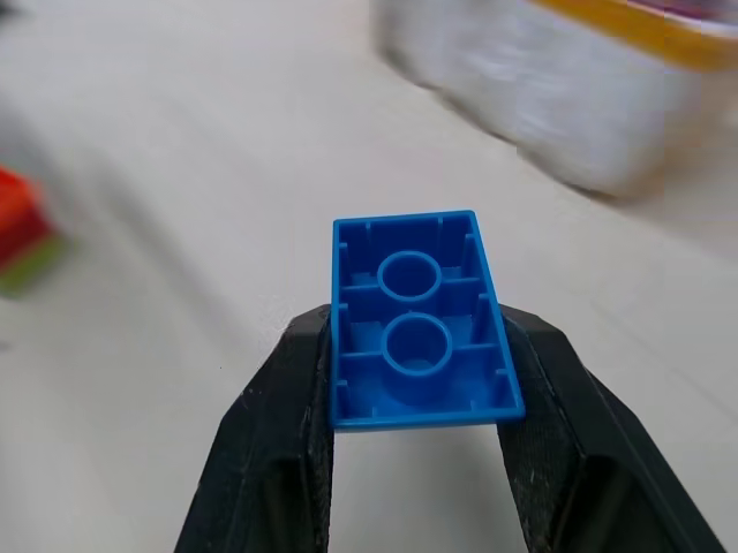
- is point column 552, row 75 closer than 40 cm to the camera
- yes
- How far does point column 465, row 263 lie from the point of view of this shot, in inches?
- 3.7 in
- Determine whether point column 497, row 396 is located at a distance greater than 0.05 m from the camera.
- yes
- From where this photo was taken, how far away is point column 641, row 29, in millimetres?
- 209 mm
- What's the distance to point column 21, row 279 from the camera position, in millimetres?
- 191 mm
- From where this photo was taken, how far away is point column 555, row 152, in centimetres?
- 27.4 cm
